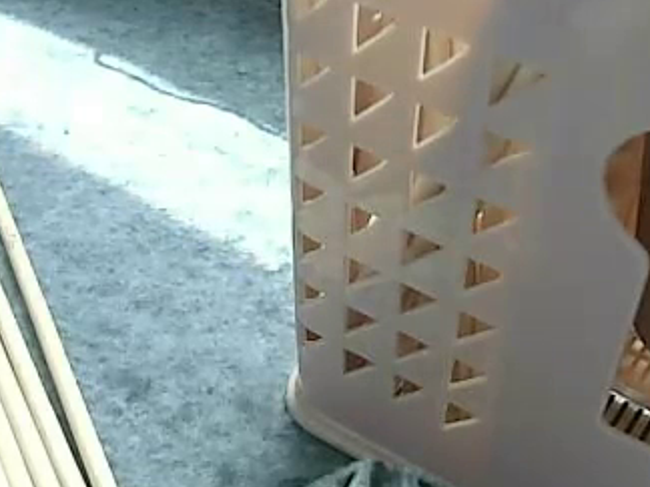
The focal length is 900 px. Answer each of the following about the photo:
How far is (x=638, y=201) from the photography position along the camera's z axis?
0.17 metres

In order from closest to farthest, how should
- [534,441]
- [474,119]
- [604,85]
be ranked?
[604,85], [474,119], [534,441]

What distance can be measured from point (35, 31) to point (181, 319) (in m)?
0.21

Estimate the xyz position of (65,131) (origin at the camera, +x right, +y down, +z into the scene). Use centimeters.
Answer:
(-10.2, -4.4, 38.3)

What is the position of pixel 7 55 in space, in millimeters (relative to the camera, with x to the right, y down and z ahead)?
(-138, -82, 431)

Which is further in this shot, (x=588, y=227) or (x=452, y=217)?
(x=452, y=217)

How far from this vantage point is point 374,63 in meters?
0.18

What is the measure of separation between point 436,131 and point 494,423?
7.6 cm

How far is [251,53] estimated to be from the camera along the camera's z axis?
1.467ft

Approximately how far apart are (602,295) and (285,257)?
6.47 inches

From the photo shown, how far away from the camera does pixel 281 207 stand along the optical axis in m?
0.35

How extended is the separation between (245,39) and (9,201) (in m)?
0.16

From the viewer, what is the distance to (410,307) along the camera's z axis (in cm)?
21.4

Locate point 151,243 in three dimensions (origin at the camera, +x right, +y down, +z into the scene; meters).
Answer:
(-0.060, 0.000, 0.327)

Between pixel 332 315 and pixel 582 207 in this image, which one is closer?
pixel 582 207

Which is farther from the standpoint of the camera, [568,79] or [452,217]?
[452,217]

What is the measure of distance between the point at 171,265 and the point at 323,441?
0.307 feet

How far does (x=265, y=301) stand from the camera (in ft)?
1.00

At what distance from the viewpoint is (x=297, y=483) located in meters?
0.24

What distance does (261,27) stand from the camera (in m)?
0.47

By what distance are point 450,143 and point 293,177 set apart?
0.159ft

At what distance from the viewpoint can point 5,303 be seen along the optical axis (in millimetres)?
296

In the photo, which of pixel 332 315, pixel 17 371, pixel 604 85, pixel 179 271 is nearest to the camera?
pixel 604 85
